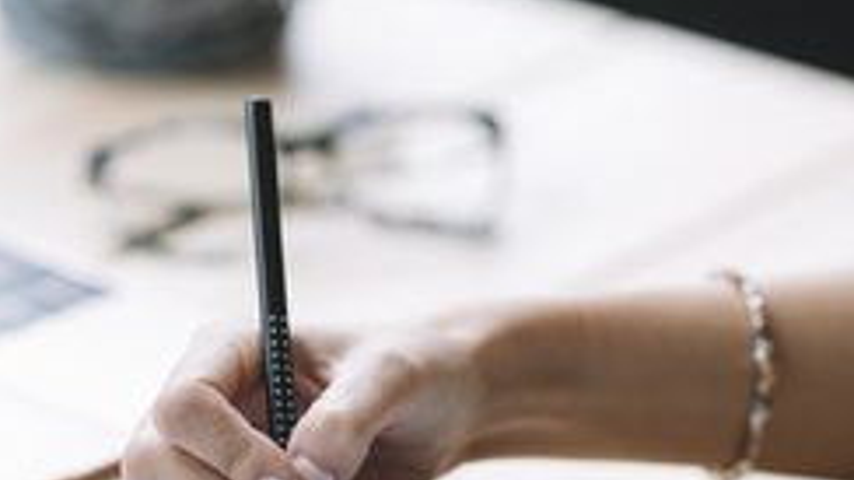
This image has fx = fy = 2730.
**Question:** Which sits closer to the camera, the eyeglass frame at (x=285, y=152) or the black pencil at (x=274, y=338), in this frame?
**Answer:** black pencil

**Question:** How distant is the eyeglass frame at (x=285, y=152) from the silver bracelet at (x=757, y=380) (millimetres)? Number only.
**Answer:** 244

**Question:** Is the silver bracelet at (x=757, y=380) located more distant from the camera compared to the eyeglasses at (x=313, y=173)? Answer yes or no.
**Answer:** no

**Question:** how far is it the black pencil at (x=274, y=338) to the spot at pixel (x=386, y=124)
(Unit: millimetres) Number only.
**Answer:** 291

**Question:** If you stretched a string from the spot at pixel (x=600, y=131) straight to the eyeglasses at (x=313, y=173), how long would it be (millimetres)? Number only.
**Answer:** 116

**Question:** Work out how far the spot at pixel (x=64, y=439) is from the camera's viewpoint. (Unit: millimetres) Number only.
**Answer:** 844

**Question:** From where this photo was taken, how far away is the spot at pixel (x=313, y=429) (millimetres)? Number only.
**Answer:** 737

